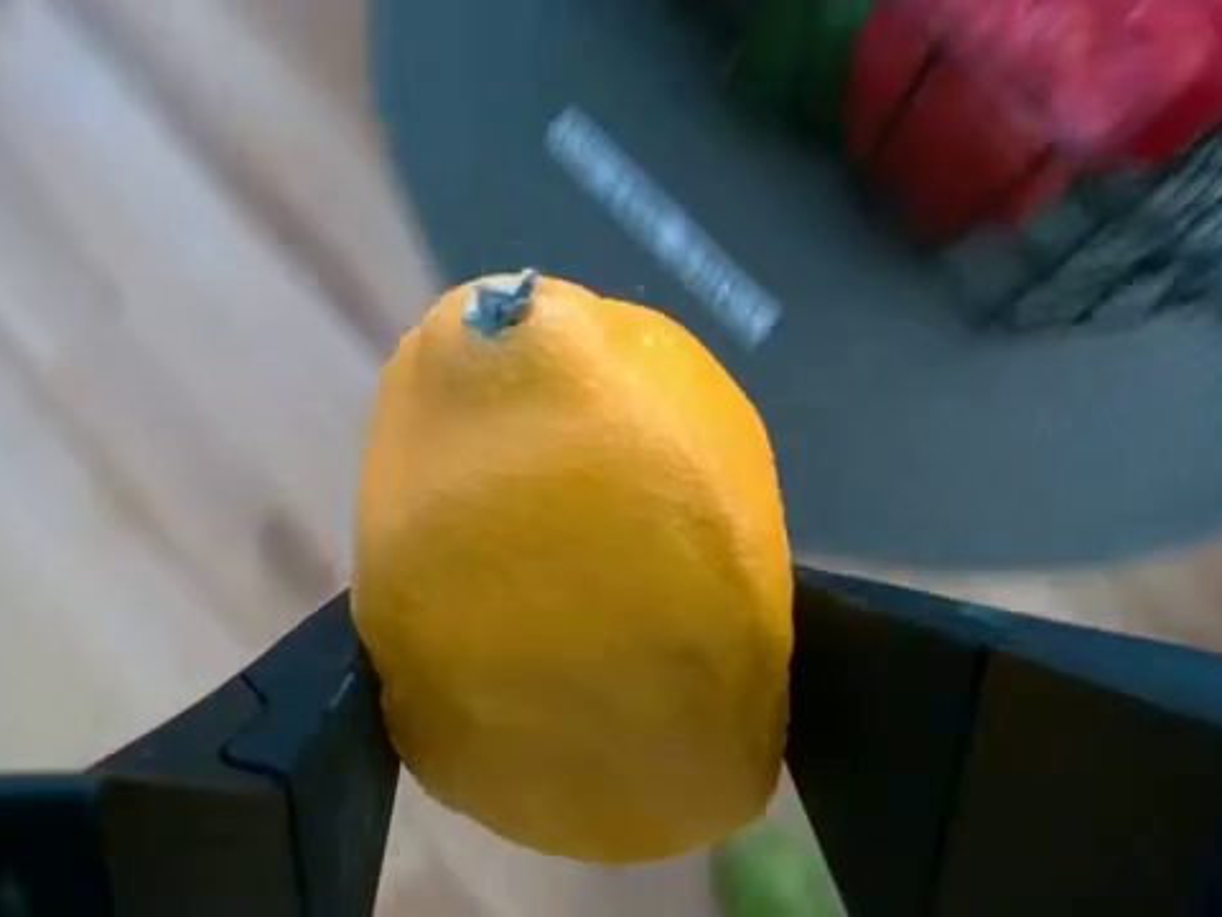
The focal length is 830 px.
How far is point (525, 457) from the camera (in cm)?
7.8
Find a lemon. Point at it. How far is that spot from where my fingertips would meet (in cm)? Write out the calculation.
Where the fingertips would meet: pixel (575, 601), depth ≈ 10.9 cm
Lemon: pixel (574, 566), depth ≈ 7.8 cm
Ahead = object depth - fingertip depth = 7.8 - 10.9 = -3.1 cm
Right of the fingertips ≈ -0.3 cm
Down from the fingertips ≈ -0.8 cm
Total distance = √(ahead² + right² + down²) = √((-3.1)² + (-0.3)² + (-0.8)²) = 3.2 cm
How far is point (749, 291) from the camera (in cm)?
26.7
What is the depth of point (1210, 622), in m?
0.246
